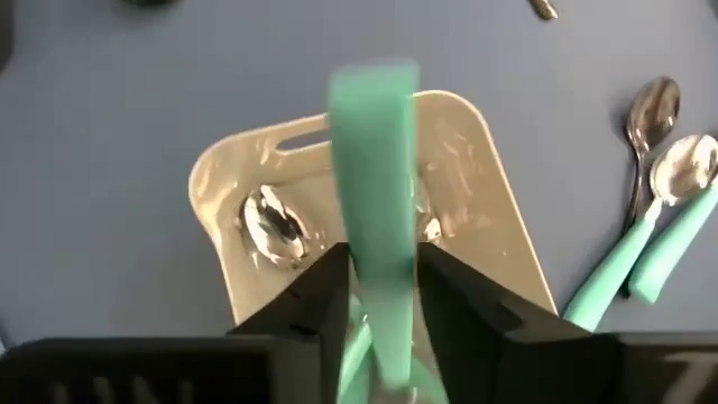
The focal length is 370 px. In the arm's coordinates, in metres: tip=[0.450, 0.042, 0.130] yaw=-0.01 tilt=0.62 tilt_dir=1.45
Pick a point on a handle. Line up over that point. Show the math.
Handle: at (376, 192)
Going straight down, the gripper lands at: (392, 264)
Gap right in the picture ≈ -0.008 m
Gap up in the picture ≈ 0.015 m
Picture right, in the arm's axes = (cos(yaw), sin(yaw)) = (cos(-0.01), sin(-0.01)) = (1.000, -0.010)
Picture up, in the arm's axes = (-sin(yaw), cos(yaw)) = (0.010, 1.000)
Move = gap right × picture right + gap up × picture up = -0.008 × (1.000, -0.010) + 0.015 × (0.010, 1.000) = (-0.008, 0.015) m
Target = tip + move = (0.450, 0.042) + (-0.008, 0.015) = (0.442, 0.057) m
Distance to move = √((-0.008)² + 0.015²) = 0.017 m
Lined up already (within 0.02 m)? 0.017 < 0.02, so yes
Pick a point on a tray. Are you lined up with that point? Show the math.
Tray: at (224, 168)
Going straight down, the gripper lands at: (392, 264)
Gap right in the picture ≈ -0.066 m
Gap up in the picture ≈ 0.046 m
Picture right, in the arm's axes = (cos(yaw), sin(yaw)) = (cos(-0.01), sin(-0.01)) = (1.000, -0.010)
Picture up, in the arm's axes = (-sin(yaw), cos(yaw)) = (0.010, 1.000)
Move = gap right × picture right + gap up × picture up = -0.066 × (1.000, -0.010) + 0.046 × (0.010, 1.000) = (-0.066, 0.047) m
Target = tip + move = (0.450, 0.042) + (-0.066, 0.047) = (0.384, 0.089) m
Distance to move = √((-0.066)² + 0.047²) = 0.081 m
Lined up (within 0.02 m)? 0.081 ≥ 0.02, so no
